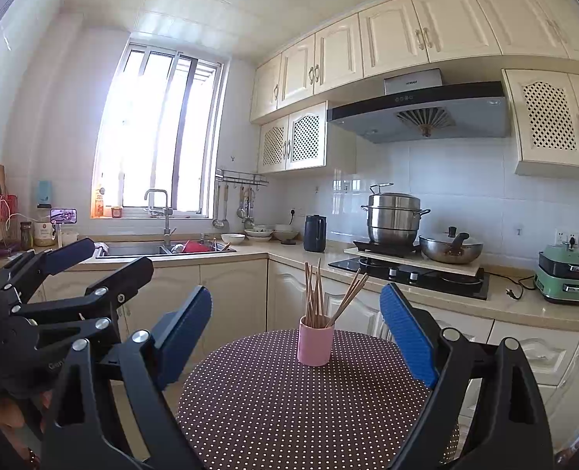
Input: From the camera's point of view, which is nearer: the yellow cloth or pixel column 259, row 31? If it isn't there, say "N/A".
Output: N/A
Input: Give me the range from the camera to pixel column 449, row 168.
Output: 1.07 m
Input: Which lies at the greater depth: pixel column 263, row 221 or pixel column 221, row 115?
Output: pixel column 263, row 221
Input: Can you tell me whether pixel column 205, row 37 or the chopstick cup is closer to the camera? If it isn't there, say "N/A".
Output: the chopstick cup
